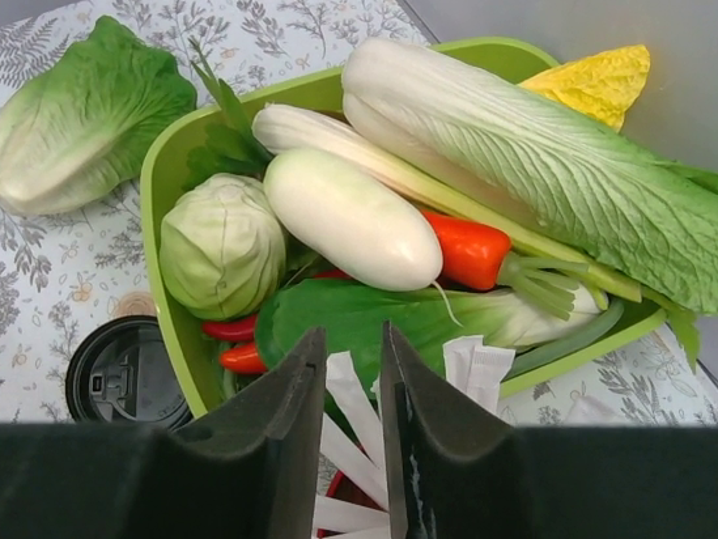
> Between pixel x=684, y=414 and pixel x=277, y=230, which is further from where the shot was taken?
pixel x=684, y=414
> Now determine: pixel x=173, y=221 or pixel x=319, y=26, which is farther from the camera?
pixel x=319, y=26
> Using depth, how far is pixel x=684, y=414 from pixel x=173, y=221? Measure in cm. A rough figure will do.
40 cm
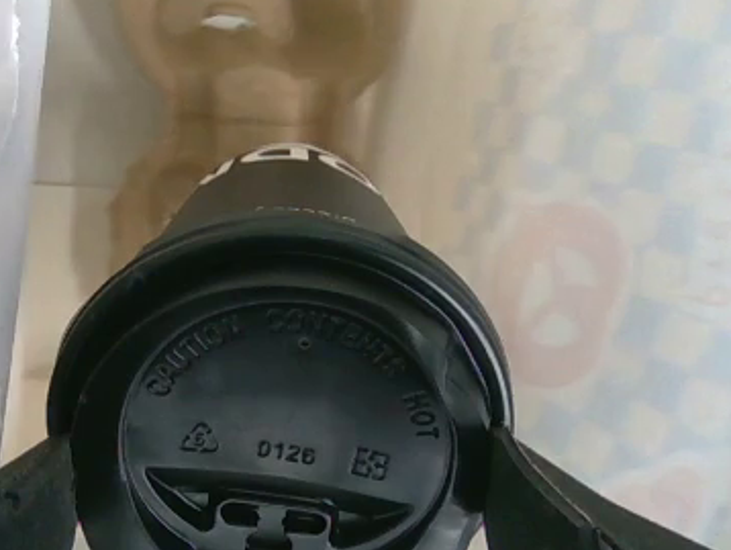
> Between pixel x=284, y=43 and pixel x=199, y=197, which is further from where the shot was taken?
pixel x=284, y=43
> Now determine: pixel x=70, y=29 or pixel x=462, y=532, which is farther from the camera?
pixel x=70, y=29
> Using depth, how far is pixel x=284, y=43 from pixel x=315, y=391? Measure in cm. A rough figure will do.
24 cm
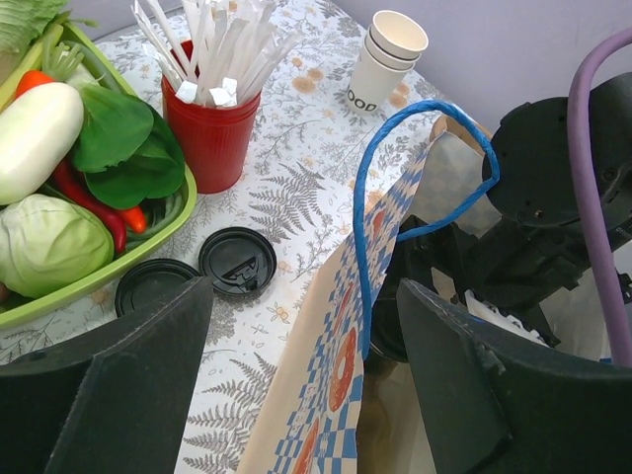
> Between pixel x=248, y=236 and pixel x=504, y=378, which is further from where the shot was taken?
pixel x=248, y=236
> Now determine: pixel x=36, y=233 or pixel x=80, y=70, which is farther from the camera?
pixel x=80, y=70
> Using depth, how far is pixel x=504, y=378 from pixel x=36, y=233? Measure in cm. A rough figure will do.
36 cm
